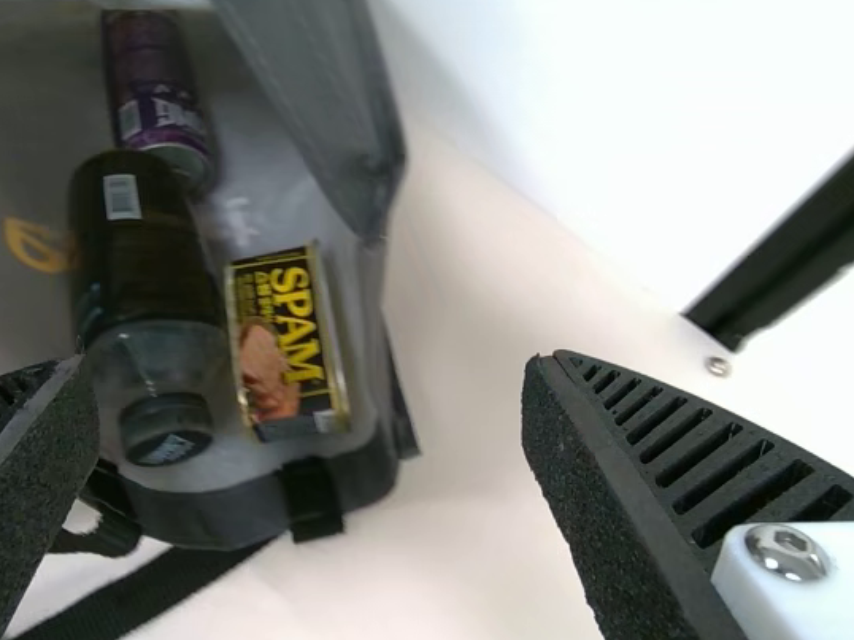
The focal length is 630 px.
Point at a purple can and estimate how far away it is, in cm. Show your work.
Position in the image: (161, 84)
Edge pixels: (110, 106), (197, 93)
Span in pixels = √((197 - 110)² + (106 - 93)²) = 88 px
True span ≈ 5.0 cm
Depth = focal length · true span / span in pixels = 630 · 5.0 / 88 = 35.8 cm
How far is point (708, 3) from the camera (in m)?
0.30
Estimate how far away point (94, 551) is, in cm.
27.7
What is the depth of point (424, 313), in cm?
37.9
